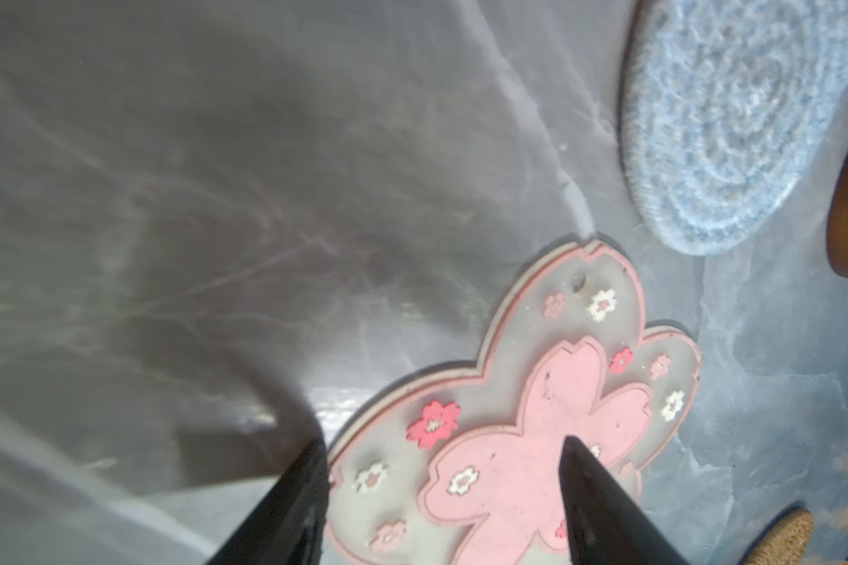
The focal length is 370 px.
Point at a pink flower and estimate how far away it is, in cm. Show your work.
Location: (438, 423)
Endpoints: (418, 445), (451, 402)
Size in the image = √((451 - 418)² + (445 - 402)²) = 54 px
Real size ≈ 1.5 cm
Distance = focal length · real size / size in the image = 370 · 1.5 / 54 = 10.3 cm
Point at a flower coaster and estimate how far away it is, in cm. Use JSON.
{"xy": [445, 487], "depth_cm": 11.9}
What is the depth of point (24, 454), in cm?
7.0
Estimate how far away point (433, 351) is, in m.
0.103
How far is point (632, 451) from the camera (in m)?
0.161
